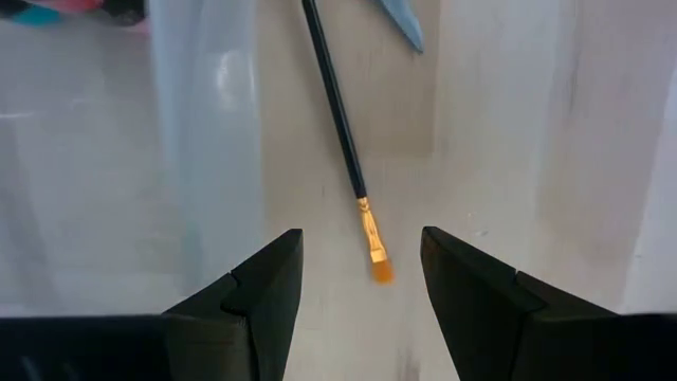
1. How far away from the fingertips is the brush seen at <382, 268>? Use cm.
5.3cm
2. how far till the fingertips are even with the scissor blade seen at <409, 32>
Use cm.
4.9cm
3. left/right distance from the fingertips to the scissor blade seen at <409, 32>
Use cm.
1.8cm to the right
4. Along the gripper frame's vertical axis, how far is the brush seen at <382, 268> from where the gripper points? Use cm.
3.4cm down
